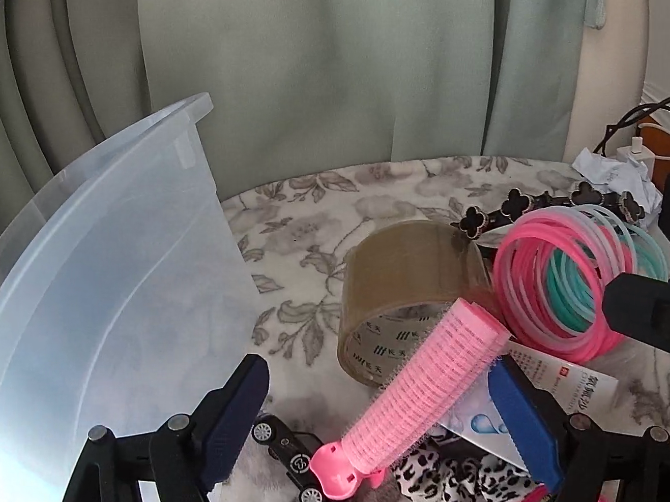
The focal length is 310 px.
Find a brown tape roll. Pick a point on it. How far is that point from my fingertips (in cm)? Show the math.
Where the fingertips would meet: pixel (376, 356), depth ~ 13.1 cm
Brown tape roll: pixel (403, 281), depth ~ 13.1 cm
Ahead = object depth - fingertip depth = 13.1 - 13.1 = 0.0 cm
Right of the fingertips ~ 1.2 cm
Down from the fingertips ~ -3.2 cm
Straight-line distance = sqrt(ahead**2 + right**2 + down**2) = sqrt(0.0**2 + 1.2**2 + (-3.2)**2) = 3.4 cm
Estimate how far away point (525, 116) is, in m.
0.30
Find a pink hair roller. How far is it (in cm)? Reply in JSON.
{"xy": [418, 393], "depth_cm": 10.4}
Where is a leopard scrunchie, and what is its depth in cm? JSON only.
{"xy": [449, 484], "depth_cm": 11.4}
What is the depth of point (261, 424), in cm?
14.0
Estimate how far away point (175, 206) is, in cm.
12.6
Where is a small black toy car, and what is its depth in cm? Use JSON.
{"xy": [291, 459], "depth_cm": 12.8}
